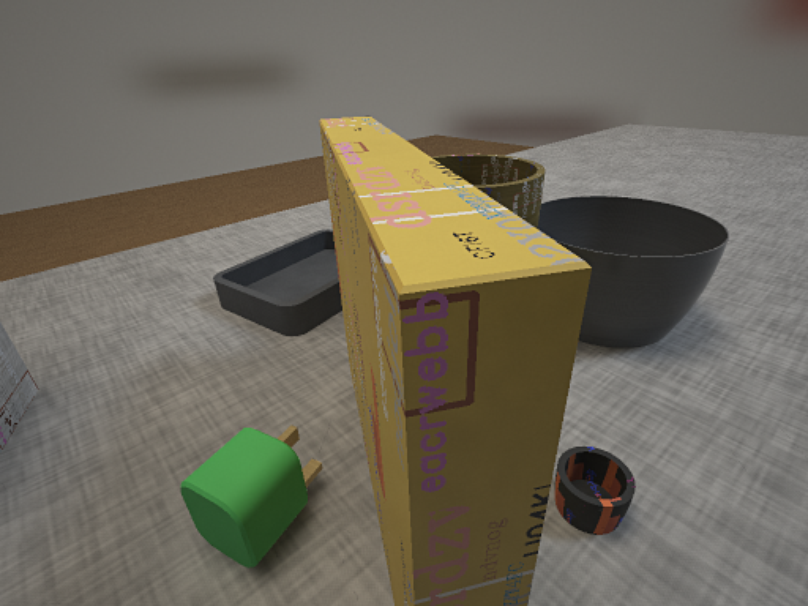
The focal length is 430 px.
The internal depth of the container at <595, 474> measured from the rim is 19 mm.
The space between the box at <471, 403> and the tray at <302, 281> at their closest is 59 mm.
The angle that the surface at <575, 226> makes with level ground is 82°.
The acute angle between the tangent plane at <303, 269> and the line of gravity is 88°.
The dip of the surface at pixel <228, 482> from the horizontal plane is 1°.
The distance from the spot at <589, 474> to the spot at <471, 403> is 180 mm.
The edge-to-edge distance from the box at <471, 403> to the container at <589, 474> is 54 mm.
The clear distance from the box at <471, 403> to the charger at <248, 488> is 23 mm.
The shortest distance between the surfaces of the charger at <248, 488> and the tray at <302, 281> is 127 mm.
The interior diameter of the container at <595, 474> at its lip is 26 mm.
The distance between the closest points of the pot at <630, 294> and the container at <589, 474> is 113 mm.
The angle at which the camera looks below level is 29°.
